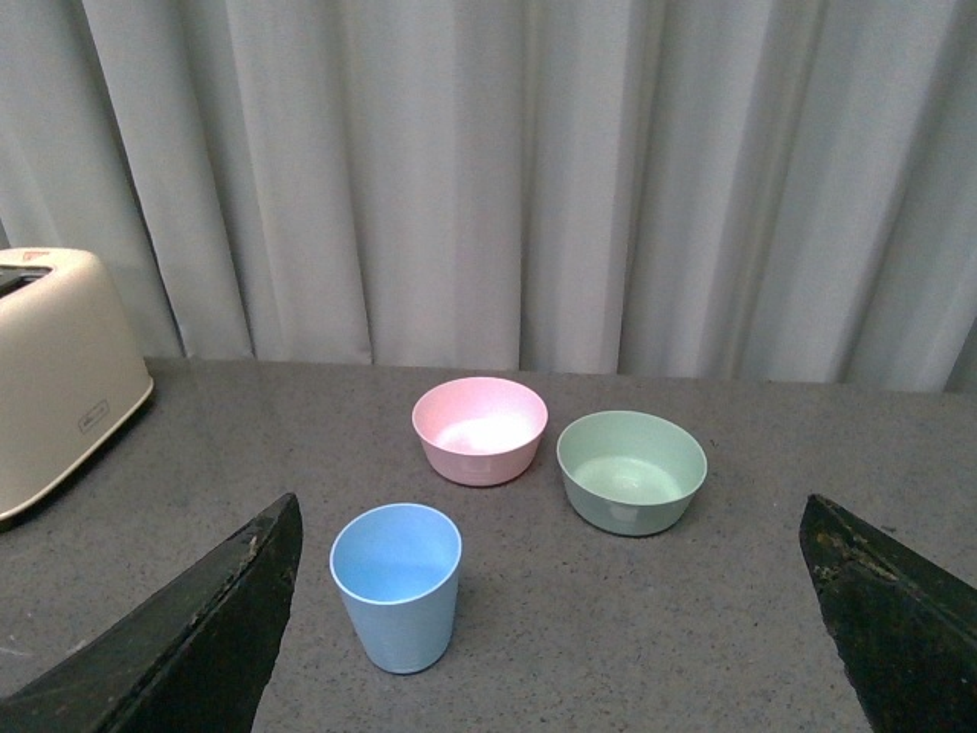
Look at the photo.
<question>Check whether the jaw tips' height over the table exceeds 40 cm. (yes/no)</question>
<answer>no</answer>
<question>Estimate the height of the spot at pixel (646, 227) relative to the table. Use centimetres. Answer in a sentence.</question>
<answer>Its height is 15.9 cm.</answer>
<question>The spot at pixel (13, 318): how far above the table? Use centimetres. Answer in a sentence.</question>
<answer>Its height is 15.3 cm.</answer>
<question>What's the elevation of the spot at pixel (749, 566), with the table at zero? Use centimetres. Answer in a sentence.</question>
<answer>Its height is 0.0 cm.</answer>
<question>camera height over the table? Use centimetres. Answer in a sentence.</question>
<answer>It's 35.0 cm up.</answer>
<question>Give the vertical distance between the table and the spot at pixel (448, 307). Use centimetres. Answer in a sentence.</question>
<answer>Its height is 7.7 cm.</answer>
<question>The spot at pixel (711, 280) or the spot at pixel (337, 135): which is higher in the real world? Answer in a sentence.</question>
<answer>It's the spot at pixel (337, 135).</answer>
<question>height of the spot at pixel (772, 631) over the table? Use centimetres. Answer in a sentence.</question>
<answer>Its height is 0.0 cm.</answer>
